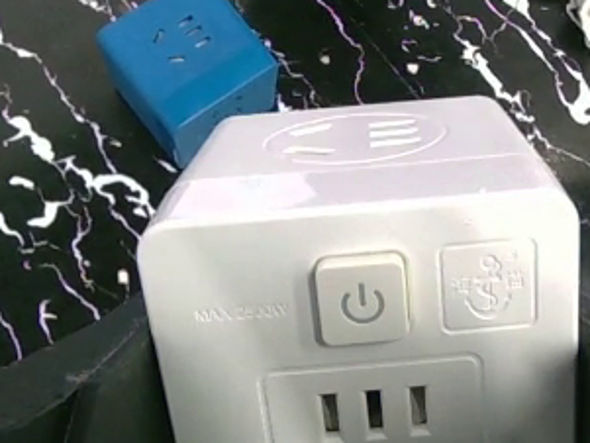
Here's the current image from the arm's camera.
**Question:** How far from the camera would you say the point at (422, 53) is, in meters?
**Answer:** 0.422 meters

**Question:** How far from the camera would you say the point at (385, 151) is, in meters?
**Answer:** 0.122 meters

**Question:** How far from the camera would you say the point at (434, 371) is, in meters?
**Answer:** 0.105 meters

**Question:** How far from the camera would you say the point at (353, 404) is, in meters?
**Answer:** 0.107 meters

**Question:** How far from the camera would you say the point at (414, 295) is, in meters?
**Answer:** 0.101 meters

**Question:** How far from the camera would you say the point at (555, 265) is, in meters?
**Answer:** 0.099 meters

